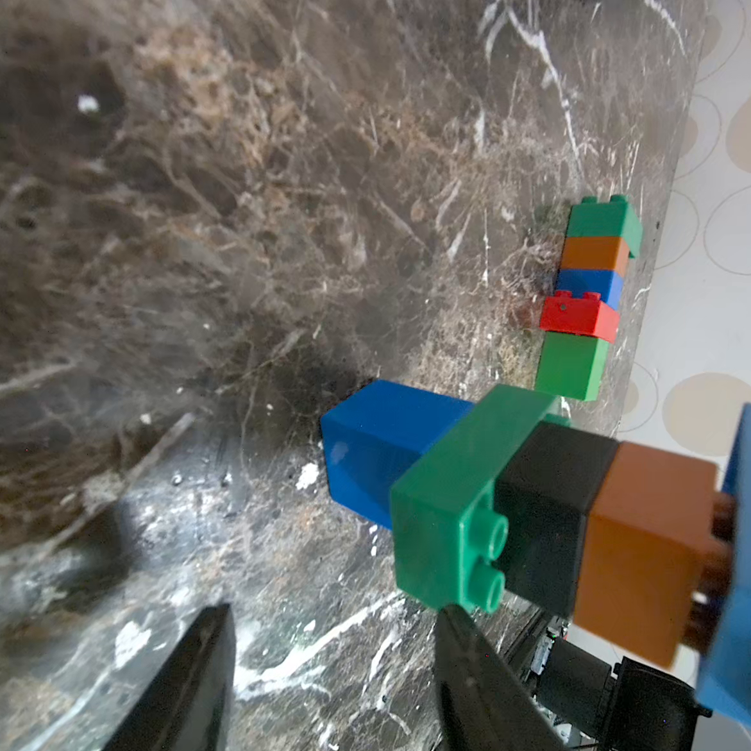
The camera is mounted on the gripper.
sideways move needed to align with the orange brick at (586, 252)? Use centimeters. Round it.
The lateral move that lines the hand up with the orange brick at (586, 252) is 16 cm to the right.
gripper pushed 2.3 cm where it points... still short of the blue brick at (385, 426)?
Yes.
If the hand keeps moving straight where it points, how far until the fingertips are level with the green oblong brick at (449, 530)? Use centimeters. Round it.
Depth-wise, along the approach, the green oblong brick at (449, 530) lies in front of the fingers by 1 cm.
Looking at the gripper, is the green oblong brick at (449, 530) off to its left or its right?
To center on the green oblong brick at (449, 530), the arm must translate right.
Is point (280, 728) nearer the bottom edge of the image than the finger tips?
Yes.
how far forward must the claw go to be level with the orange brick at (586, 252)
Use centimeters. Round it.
The orange brick at (586, 252) lies ahead of the gripper tips, along the gripper axis, by 22 cm.
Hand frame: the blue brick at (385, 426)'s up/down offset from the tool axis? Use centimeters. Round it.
The gripper's vertical error to the blue brick at (385, 426), expressed in its own frame, is 2 cm up.
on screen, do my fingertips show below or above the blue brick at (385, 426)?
In the picture, the fingertips are below the blue brick at (385, 426).
